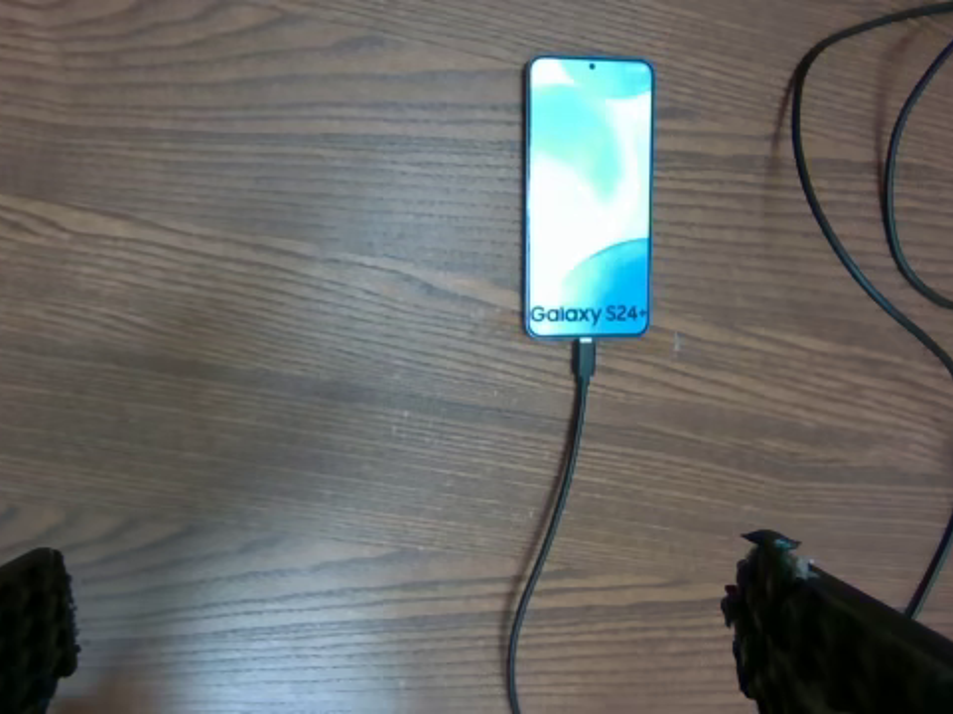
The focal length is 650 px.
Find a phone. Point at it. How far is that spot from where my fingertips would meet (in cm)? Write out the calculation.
Where the fingertips would meet: at (377, 586), depth ~ 9.5 cm
Phone: at (588, 92), depth ~ 36.0 cm
Ahead = object depth - fingertip depth = 36.0 - 9.5 = 26.5 cm
Right of the fingertips ~ 11.6 cm
Down from the fingertips ~ -18.3 cm
Distance = sqrt(ahead**2 + right**2 + down**2) = sqrt(26.5**2 + 11.6**2 + (-18.3)**2) = 34.2 cm
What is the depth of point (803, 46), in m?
0.385
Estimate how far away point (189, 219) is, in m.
0.345
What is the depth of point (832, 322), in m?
0.404
